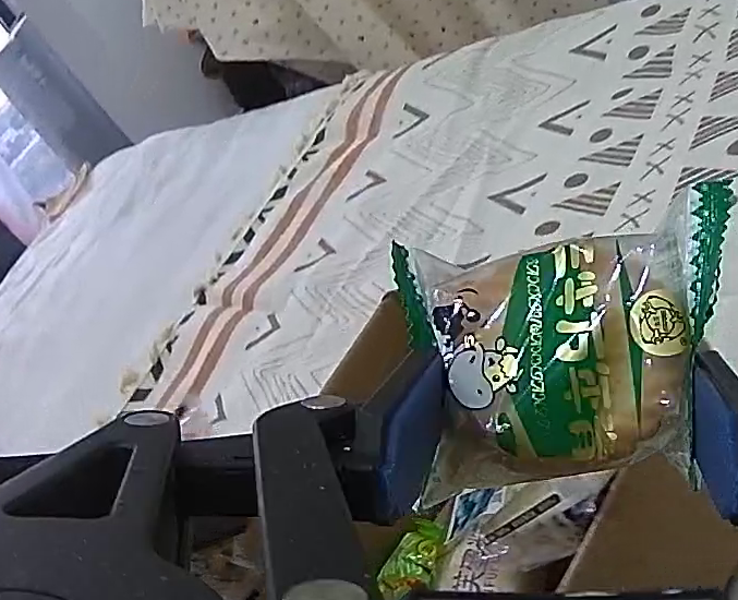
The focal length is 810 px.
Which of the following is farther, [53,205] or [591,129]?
[53,205]

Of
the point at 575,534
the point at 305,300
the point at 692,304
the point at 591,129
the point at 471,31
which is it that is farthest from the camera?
the point at 471,31

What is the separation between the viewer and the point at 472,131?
0.639 m

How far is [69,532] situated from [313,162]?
741mm

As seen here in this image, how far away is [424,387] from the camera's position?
12.0 cm

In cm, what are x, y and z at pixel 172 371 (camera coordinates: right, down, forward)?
(-17.0, 6.4, 68.5)

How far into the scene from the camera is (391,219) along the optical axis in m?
0.618

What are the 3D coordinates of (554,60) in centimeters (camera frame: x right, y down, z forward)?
(14.7, -19.3, 62.4)

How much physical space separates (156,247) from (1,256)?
195.4cm

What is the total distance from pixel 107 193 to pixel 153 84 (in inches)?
23.68

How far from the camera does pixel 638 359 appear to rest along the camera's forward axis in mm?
121

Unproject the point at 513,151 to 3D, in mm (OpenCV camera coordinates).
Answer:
(105, -108, 579)

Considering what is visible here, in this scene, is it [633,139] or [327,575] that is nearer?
[327,575]

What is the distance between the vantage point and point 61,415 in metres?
0.790

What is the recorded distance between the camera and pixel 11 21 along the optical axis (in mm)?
2657

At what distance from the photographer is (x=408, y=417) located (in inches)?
4.42

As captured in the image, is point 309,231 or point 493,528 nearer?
point 493,528

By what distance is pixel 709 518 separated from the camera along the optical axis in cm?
22.7

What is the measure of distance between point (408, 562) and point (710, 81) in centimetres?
35.2

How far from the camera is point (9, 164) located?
271.3 cm

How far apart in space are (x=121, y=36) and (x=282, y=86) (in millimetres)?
450

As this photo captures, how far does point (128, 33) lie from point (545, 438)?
1.781 meters

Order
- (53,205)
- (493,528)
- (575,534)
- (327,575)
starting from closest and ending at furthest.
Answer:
(327,575) < (575,534) < (493,528) < (53,205)
